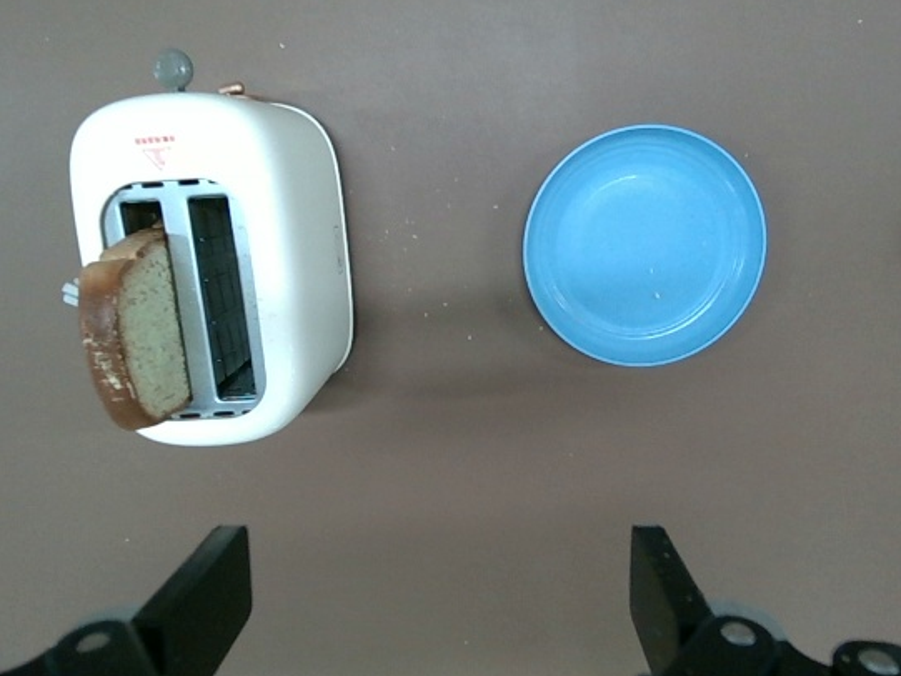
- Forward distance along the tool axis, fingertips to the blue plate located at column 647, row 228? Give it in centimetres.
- I'd say 38.5 cm.
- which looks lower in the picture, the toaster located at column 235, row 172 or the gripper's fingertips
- The gripper's fingertips are lower in the picture.
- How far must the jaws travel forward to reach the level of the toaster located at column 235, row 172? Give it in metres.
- Around 0.227 m forward.
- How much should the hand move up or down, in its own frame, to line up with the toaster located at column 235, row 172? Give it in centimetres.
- Move 11.5 cm up.
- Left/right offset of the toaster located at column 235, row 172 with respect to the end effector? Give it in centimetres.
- Best guess: 13.7 cm left.
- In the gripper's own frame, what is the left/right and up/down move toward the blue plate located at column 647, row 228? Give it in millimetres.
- Move 146 mm right and 84 mm up.
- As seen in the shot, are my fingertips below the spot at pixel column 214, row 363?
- Yes.
